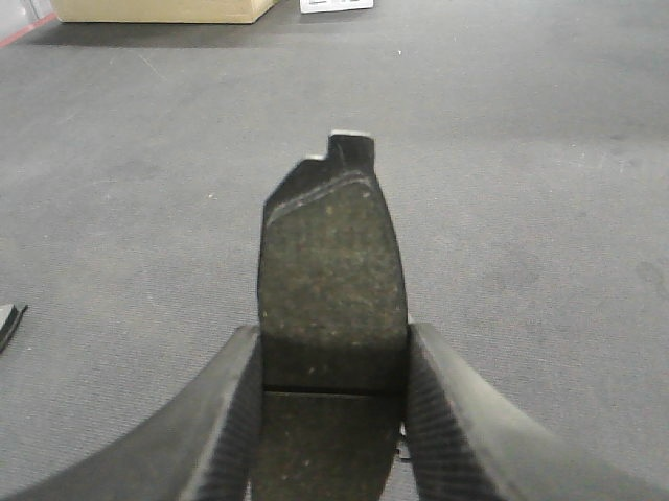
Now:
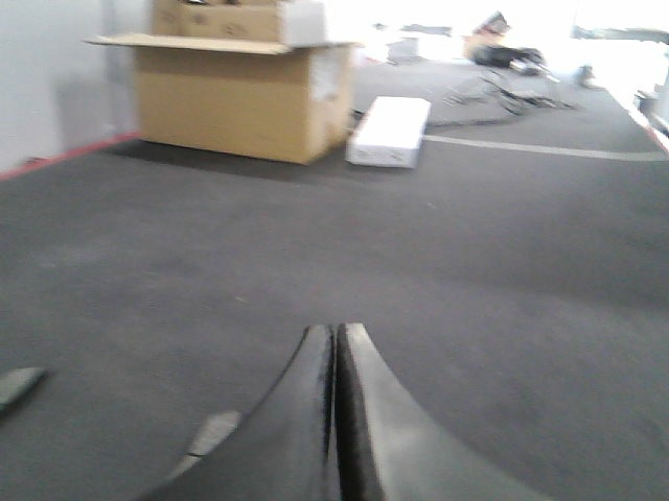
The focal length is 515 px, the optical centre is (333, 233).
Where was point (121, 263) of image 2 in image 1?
[71, 174]
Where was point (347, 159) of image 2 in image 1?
[297, 8]
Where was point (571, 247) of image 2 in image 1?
[555, 81]
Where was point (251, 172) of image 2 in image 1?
[194, 41]
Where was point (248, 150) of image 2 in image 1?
[185, 14]
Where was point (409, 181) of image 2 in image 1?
[373, 26]
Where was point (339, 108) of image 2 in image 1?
out of view
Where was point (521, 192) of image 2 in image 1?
[497, 22]
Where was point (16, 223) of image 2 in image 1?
out of view
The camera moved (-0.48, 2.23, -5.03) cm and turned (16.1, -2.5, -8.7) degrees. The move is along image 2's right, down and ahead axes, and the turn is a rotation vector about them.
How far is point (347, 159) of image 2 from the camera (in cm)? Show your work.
In image 1: (297, 8)
Lens distortion: small
Without the rotation = (297, 8) rotated by (-16.1, 2.5, 8.7) degrees = (343, 164)
Shift in y = 164 - 159 = 5 px, too small to triangulate
Estimated depth ≈ 116.0 cm
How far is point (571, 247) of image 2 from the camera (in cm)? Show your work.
In image 1: (555, 81)
Lens distortion: small
Without the rotation = (555, 81) rotated by (-16.1, 2.5, 8.7) degrees = (584, 264)
Shift in y = 264 - 247 = 17 px
Pixels from centre = 264 - 233 = 31 px
Depth = (focal length × move down - pixels from centre × move ahead) / shift = (515 × 2.23 - 31 × (-5.03)) / 17 = (1148.45 - (-155.93)) / 17 = 1304.38 / 17 = 76.7 cm
